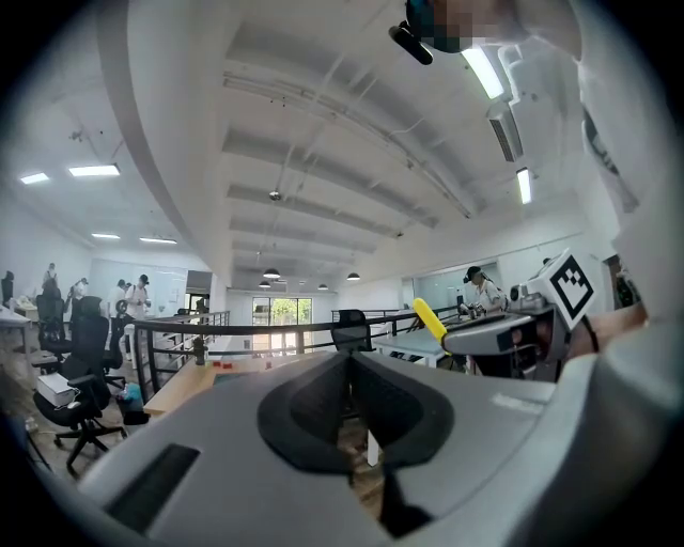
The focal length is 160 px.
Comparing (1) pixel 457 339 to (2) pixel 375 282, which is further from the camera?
(2) pixel 375 282

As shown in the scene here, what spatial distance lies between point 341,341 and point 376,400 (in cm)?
157.3

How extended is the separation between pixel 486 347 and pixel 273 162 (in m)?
3.19

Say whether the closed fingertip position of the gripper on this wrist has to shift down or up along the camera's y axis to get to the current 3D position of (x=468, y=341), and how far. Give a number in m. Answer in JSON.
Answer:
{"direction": "down", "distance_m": 0.023}

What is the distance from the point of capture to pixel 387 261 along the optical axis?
6.17 metres

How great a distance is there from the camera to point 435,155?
2.21m

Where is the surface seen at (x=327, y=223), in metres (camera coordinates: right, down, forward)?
(-0.522, -1.513, 4.952)

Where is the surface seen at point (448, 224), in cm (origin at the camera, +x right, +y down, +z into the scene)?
(325.9, -146.8, 443.9)

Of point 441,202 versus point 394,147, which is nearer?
point 394,147

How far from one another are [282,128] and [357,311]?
285.0 cm

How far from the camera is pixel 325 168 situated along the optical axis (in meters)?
2.78

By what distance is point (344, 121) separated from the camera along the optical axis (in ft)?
5.32

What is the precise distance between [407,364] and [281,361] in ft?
4.55

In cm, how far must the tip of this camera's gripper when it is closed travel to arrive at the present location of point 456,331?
13.8

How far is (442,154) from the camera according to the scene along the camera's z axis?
216.6 centimetres

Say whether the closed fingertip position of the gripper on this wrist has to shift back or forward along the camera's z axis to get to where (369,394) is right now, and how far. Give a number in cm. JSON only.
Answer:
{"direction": "back", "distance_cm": 2.8}

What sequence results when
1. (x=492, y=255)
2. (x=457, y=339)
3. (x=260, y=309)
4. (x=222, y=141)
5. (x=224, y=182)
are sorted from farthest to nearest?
(x=260, y=309)
(x=492, y=255)
(x=224, y=182)
(x=222, y=141)
(x=457, y=339)

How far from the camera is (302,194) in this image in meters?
3.66

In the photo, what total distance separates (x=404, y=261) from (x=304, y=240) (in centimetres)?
363.8

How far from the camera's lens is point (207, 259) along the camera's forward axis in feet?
9.45

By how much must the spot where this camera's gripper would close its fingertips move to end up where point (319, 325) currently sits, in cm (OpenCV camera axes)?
(-27.9, 52.8, 157.3)

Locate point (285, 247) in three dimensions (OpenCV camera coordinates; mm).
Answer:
(-2231, -935, 5942)

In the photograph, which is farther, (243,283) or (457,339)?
(243,283)

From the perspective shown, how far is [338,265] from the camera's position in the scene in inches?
286.21

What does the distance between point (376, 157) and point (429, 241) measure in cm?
346.6

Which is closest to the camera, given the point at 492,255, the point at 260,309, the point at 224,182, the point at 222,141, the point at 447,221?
the point at 222,141

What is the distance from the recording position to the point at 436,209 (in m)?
4.07
